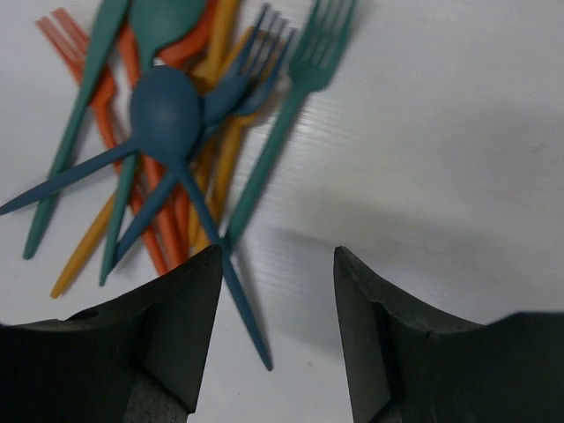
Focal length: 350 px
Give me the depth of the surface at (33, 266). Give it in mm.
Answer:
226 millimetres
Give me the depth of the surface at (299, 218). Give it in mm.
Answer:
183 millimetres
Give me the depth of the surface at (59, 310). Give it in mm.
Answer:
229 millimetres
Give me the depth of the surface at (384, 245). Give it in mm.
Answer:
176 millimetres
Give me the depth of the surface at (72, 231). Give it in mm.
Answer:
214 millimetres
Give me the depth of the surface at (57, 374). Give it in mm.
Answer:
51 millimetres
